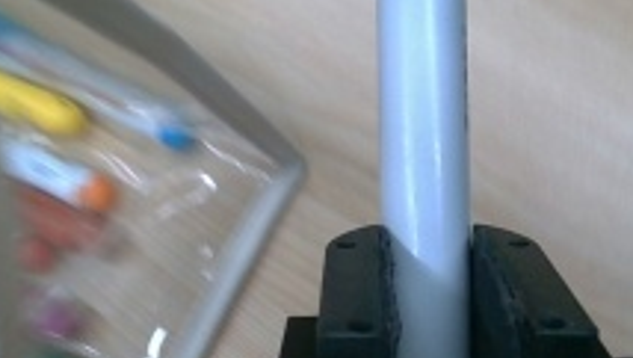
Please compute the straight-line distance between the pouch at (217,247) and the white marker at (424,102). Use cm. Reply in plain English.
The straight-line distance between the pouch at (217,247) and the white marker at (424,102) is 16.3cm.
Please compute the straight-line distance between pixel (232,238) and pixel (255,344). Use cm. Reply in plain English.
The straight-line distance between pixel (232,238) and pixel (255,344) is 4.2cm.
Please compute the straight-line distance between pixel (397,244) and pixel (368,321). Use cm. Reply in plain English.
The straight-line distance between pixel (397,244) and pixel (368,321) is 2.8cm.
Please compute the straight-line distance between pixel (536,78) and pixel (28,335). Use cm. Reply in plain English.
The straight-line distance between pixel (536,78) and pixel (28,335) is 22.4cm.
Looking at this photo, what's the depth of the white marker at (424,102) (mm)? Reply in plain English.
The camera is separated from the white marker at (424,102) by 106mm.
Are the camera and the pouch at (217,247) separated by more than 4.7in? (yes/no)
Yes.
